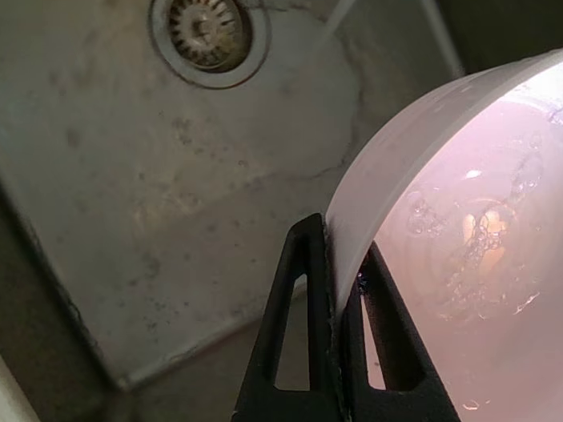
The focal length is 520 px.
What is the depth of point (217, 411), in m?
0.42
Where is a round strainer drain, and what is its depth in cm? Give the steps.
Position in the image: (207, 15)
Endpoints: (150, 28), (269, 28)
Size in the image = 269 - 150 = 119 px
Actual size ≈ 11.4 cm
Depth = focal length × actual size / size in the image = 520 × 11.4 / 119 = 49.8 cm
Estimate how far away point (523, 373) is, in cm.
17.4
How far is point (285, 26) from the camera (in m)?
0.51
